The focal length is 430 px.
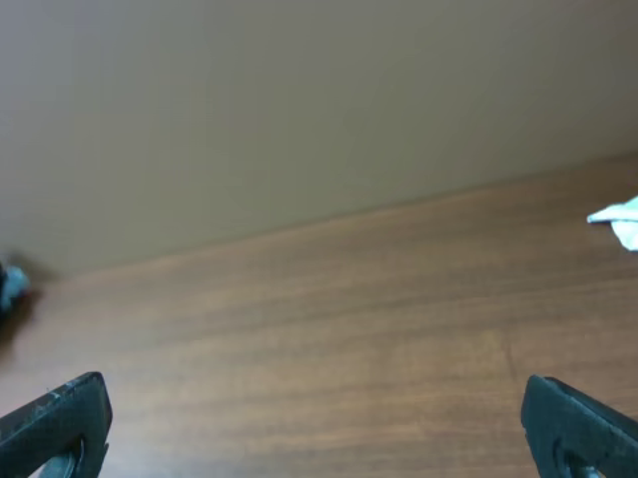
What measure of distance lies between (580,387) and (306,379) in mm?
217

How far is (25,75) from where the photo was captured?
1.882ft

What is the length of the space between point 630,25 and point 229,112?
0.50 metres

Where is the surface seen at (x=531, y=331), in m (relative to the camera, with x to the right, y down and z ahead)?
(0.178, 0.078, 0.359)

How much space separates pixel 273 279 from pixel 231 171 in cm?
18.0

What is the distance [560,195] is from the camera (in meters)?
0.53

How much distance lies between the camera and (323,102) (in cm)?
56.6

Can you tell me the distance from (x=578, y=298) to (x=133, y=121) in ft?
1.89

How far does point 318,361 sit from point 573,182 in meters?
0.40

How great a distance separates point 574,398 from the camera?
0.08 metres

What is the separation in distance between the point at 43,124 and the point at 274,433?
54.3cm

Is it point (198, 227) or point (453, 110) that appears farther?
point (198, 227)

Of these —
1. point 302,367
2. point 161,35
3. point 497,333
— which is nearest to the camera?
point 497,333

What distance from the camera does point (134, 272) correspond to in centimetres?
69.9

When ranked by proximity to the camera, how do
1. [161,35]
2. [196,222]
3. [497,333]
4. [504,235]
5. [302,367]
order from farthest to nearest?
[196,222]
[161,35]
[504,235]
[302,367]
[497,333]

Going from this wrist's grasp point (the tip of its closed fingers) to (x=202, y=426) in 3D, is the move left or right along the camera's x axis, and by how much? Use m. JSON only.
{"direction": "left", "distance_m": 0.102}

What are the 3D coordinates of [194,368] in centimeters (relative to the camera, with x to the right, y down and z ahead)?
(-12.8, 13.4, 44.6)

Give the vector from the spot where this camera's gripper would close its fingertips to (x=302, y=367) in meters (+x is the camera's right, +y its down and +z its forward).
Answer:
(-0.017, 0.085, 0.308)

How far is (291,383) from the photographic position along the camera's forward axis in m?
0.39

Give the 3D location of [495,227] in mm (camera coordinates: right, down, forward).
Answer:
(210, -13, 509)

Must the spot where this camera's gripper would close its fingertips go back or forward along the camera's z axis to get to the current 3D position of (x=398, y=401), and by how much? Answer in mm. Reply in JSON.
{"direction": "forward", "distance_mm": 244}

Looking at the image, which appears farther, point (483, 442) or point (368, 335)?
point (368, 335)

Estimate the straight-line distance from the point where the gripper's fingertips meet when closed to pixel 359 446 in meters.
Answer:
0.25

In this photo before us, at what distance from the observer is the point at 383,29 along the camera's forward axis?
0.51 metres

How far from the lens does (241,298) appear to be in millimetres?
538

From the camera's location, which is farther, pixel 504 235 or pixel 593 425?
pixel 504 235

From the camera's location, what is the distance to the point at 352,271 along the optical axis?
51.9cm
